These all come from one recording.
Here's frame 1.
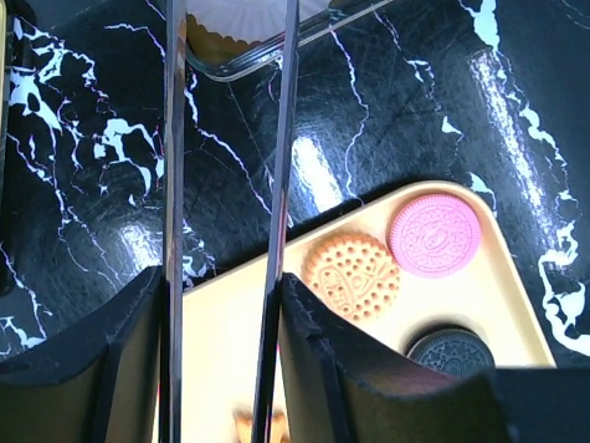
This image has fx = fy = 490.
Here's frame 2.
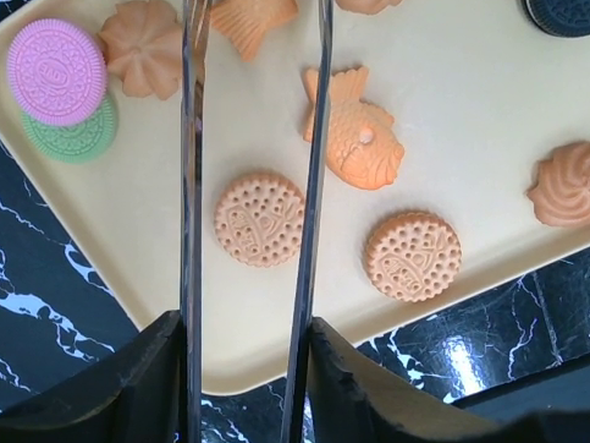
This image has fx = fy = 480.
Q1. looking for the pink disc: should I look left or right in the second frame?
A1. Left.

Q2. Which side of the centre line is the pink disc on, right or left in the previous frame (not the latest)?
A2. Right.

